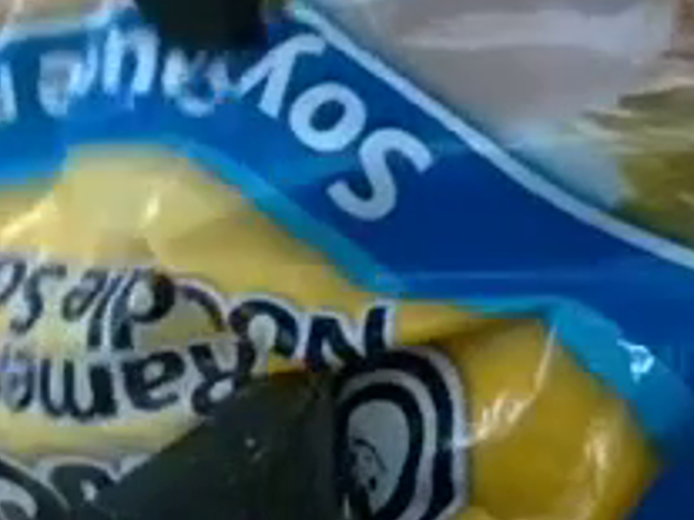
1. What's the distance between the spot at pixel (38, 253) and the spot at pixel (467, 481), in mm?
around 46 mm
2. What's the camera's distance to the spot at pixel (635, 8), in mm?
around 99 mm
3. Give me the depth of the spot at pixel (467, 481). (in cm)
around 9.6 cm
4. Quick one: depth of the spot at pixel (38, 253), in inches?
around 4.3 in
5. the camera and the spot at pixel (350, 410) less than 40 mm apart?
no
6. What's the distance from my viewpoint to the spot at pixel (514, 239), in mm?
around 95 mm
